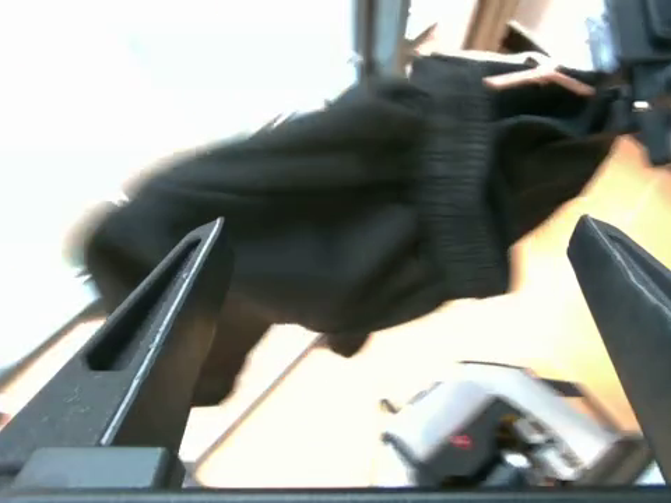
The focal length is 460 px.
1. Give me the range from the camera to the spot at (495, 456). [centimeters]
about 99.2 cm
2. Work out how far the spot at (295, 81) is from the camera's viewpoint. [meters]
about 1.465 m
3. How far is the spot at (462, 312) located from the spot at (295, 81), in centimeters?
about 89.0 cm
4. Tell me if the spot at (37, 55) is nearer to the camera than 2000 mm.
yes
